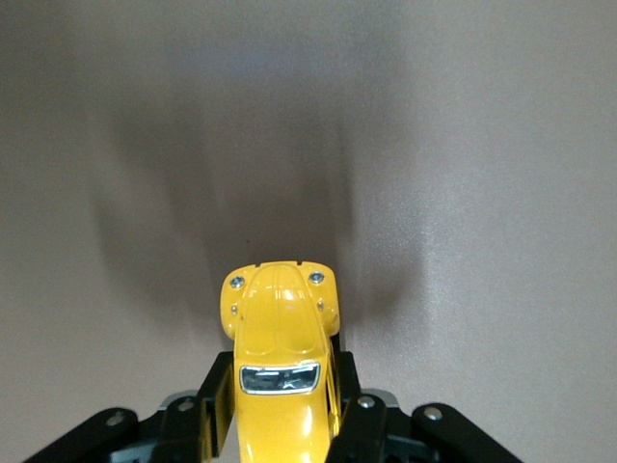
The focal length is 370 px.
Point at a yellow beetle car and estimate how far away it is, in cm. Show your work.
Location: (280, 306)
Endpoints: (235, 362), (334, 361)
Size in pixels = sqrt((334 - 235)^2 + (362 - 361)^2) = 99 px
True size ≈ 3.4 cm
Depth = focal length * true size / size in pixels = 370 * 3.4 / 99 = 12.7 cm
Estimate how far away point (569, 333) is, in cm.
15.5
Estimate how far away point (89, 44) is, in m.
0.152
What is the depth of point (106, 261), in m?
0.167
